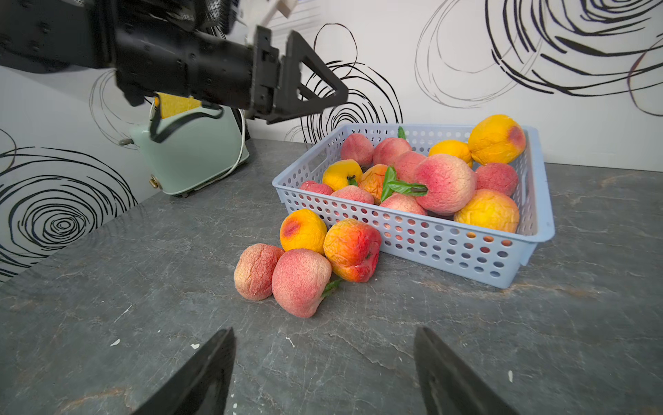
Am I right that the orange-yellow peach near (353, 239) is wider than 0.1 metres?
no
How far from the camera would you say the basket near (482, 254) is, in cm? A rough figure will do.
24 centimetres
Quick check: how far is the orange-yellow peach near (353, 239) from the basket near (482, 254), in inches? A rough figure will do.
5 inches
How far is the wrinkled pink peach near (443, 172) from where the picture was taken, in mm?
259 millimetres
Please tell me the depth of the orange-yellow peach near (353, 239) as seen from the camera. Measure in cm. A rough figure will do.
27 centimetres
